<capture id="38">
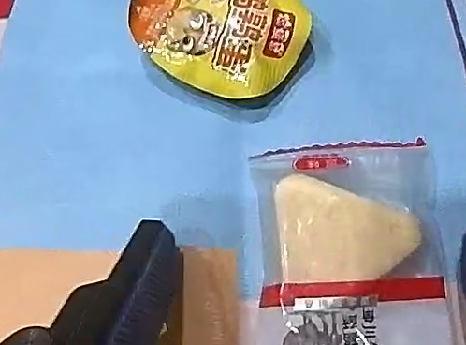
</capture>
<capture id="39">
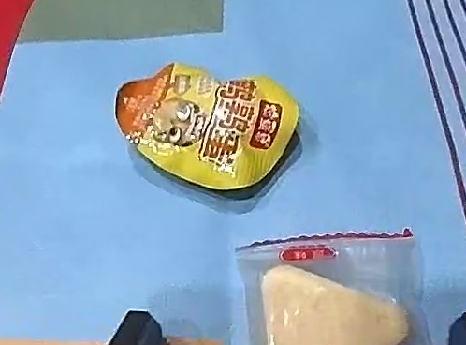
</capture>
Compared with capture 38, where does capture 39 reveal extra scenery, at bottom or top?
top
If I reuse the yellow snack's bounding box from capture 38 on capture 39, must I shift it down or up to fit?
down
